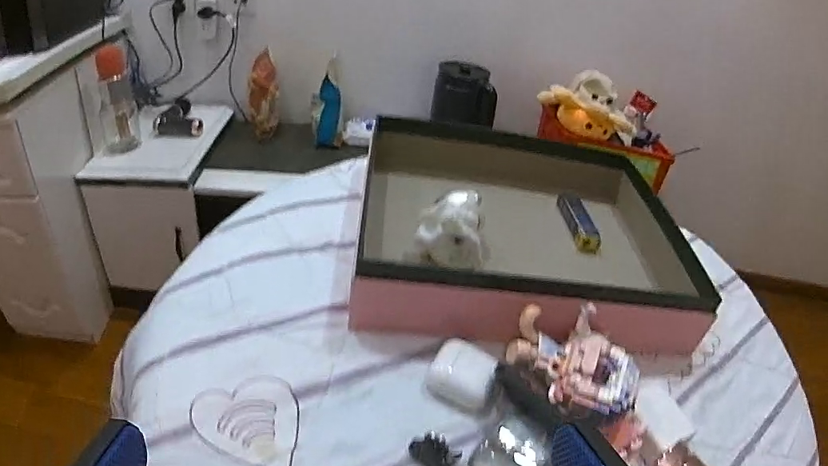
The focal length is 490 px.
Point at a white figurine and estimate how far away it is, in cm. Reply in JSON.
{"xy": [453, 229], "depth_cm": 35.7}
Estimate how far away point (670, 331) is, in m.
0.31
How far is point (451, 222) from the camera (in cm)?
35.4
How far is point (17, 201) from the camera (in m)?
0.88
